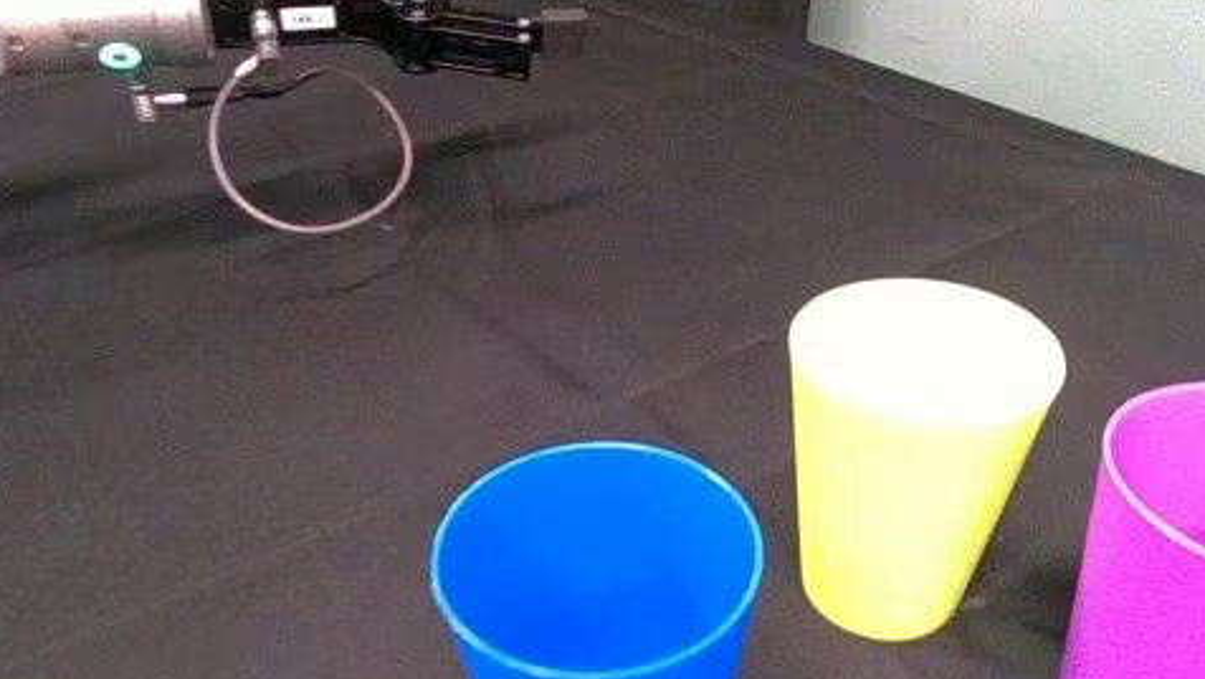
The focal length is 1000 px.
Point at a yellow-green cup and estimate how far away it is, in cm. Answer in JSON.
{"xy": [882, 371], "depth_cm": 24.8}
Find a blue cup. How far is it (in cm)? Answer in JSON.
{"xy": [596, 568], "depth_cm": 23.6}
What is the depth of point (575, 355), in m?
0.39
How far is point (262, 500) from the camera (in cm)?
33.6
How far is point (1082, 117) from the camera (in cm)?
82.4
